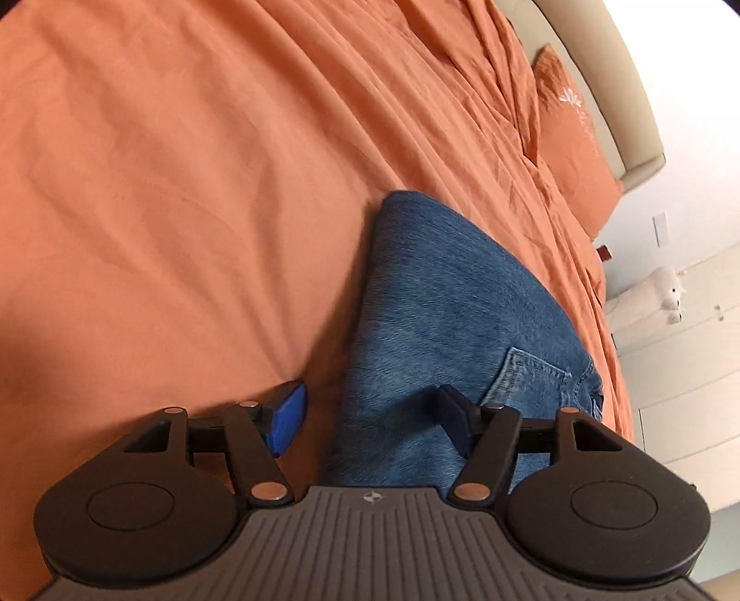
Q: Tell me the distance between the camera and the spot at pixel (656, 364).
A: 1711 mm
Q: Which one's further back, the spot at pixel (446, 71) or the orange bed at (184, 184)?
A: the spot at pixel (446, 71)
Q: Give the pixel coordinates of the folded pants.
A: (443, 333)
